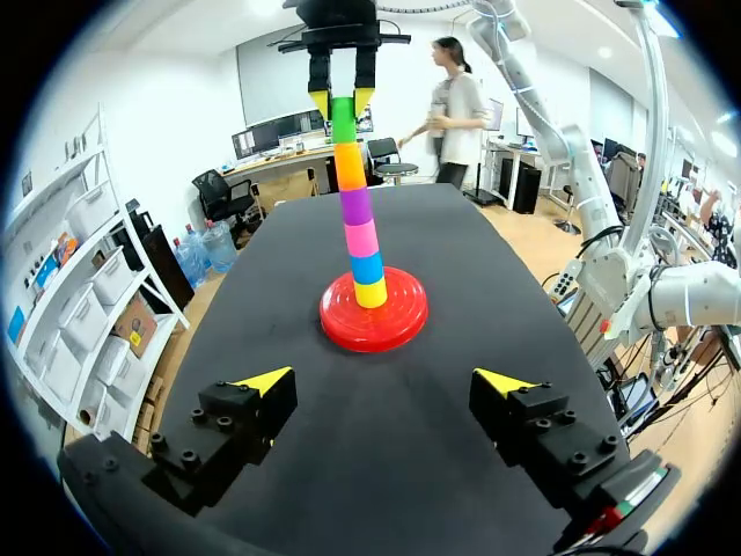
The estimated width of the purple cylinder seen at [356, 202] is 3.4 cm.
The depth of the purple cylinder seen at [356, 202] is 27.1 cm.
